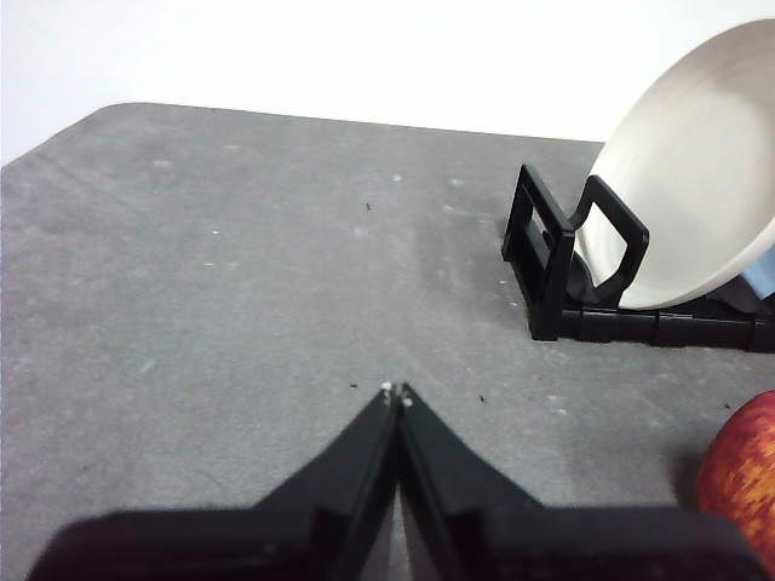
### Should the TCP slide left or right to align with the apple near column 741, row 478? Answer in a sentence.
Relative to the gripper, the apple near column 741, row 478 is on the right.

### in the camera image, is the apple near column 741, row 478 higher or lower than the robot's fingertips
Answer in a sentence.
In the camera image, the apple near column 741, row 478 appears lower than the robot's fingertips.

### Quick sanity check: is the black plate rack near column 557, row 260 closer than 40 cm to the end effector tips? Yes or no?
yes

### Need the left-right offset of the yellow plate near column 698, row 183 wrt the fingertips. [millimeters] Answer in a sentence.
Relative to the jaws, the side-to-side position of the yellow plate near column 698, row 183 is 209 mm right.

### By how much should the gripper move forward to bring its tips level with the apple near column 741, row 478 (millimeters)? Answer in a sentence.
Looking down the gripper's axis, the fingertips are behind the apple near column 741, row 478 by 58 mm.

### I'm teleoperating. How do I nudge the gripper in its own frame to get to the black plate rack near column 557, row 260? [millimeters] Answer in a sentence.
The TCP reaches the black plate rack near column 557, row 260 after a tool-frame translation of 99 mm right, 30 mm down and 211 mm forward.

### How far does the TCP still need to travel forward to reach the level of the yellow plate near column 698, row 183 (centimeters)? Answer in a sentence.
Only counting the approach direction, the yellow plate near column 698, row 183 is forward of the fingertip plane by 27.1 cm.

